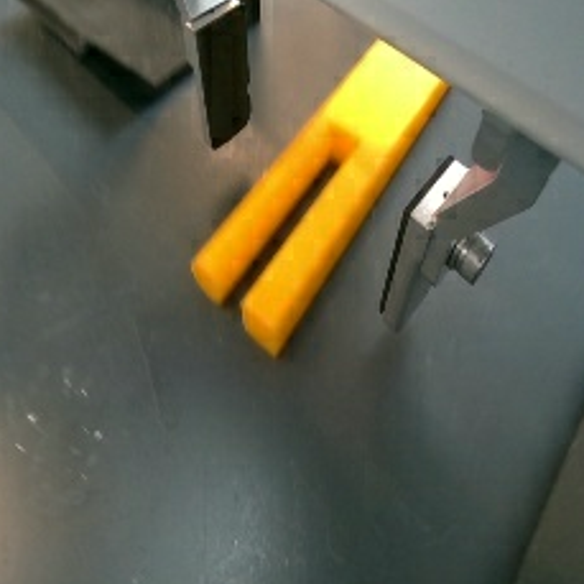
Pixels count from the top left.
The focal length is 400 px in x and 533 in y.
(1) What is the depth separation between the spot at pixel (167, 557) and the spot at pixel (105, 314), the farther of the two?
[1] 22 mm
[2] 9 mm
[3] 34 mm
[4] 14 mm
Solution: 3
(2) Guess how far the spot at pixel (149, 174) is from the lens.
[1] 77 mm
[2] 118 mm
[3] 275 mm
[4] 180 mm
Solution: 4
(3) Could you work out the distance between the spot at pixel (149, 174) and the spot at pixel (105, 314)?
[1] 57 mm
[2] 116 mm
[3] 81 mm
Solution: 1
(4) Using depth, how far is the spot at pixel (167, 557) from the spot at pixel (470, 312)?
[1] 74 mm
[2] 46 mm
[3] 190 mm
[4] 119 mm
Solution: 4
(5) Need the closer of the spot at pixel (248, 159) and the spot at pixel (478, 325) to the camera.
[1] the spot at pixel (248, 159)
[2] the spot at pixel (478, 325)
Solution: 2
